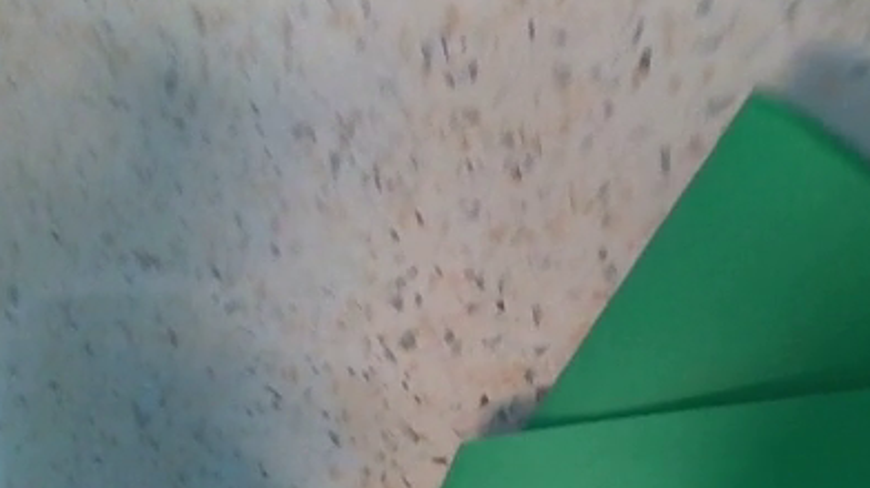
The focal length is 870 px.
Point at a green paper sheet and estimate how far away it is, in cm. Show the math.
Pixel: (797, 276)
Endpoints: (798, 113), (831, 388)
Span in pixels = sqrt((831 - 798)^2 + (388 - 113)^2) = 277 px
Actual span ≈ 3.4 cm
Depth = focal length * actual span / span in pixels = 870 * 3.4 / 277 = 10.7 cm
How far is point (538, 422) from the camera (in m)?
0.129
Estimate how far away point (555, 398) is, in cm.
12.6
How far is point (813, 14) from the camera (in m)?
0.107
